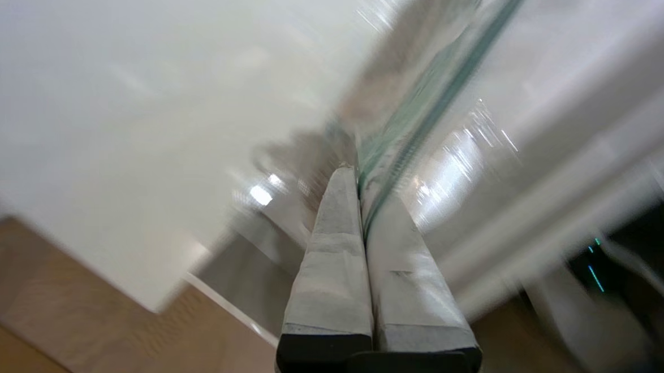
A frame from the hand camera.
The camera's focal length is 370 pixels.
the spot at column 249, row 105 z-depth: 36 centimeters
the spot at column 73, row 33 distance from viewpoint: 33 centimeters
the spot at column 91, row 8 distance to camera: 32 centimeters
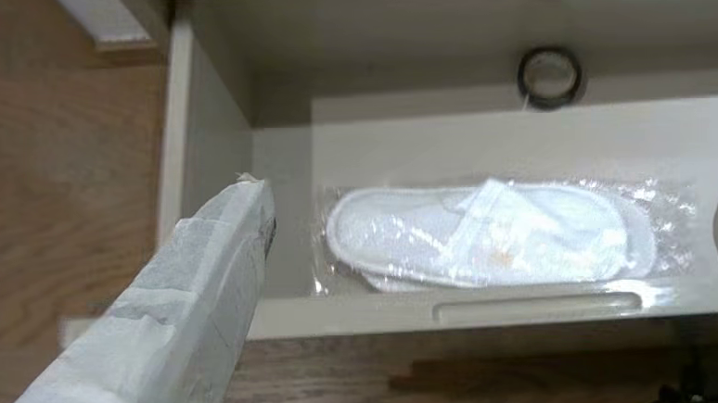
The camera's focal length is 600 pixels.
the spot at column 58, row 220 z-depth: 114 centimeters
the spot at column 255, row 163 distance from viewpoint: 64 centimeters
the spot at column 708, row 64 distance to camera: 55 centimeters
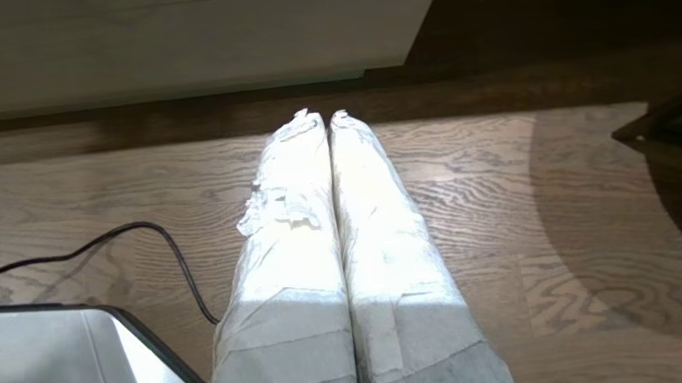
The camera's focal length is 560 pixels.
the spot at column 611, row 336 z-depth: 85 centimeters
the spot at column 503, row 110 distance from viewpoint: 89 centimeters
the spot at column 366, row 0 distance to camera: 62 centimeters
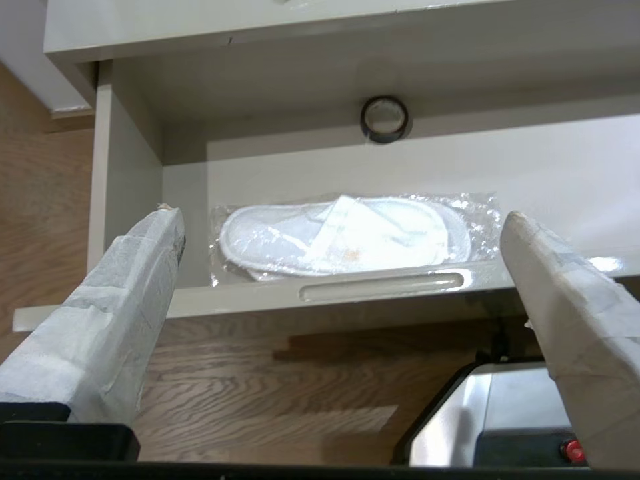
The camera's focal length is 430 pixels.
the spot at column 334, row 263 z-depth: 49 centimeters
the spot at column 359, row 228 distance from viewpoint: 50 centimeters
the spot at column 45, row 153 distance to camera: 108 centimeters
